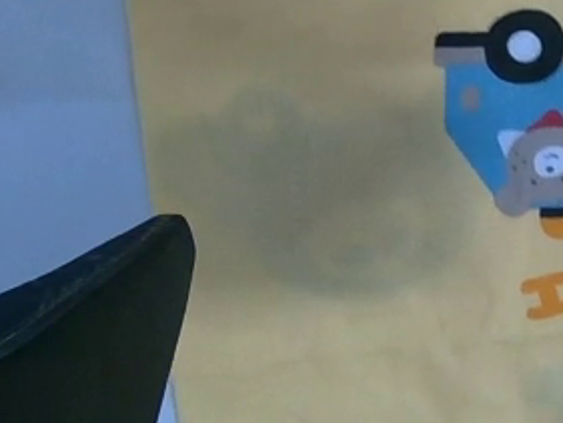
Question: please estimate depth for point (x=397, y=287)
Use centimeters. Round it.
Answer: 20

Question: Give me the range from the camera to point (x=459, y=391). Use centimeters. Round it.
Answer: 22

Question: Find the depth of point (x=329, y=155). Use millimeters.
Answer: 184

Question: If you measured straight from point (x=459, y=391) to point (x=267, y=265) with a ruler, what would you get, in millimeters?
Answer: 68

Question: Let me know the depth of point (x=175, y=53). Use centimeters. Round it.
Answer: 17

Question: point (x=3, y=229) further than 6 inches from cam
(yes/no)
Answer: Yes

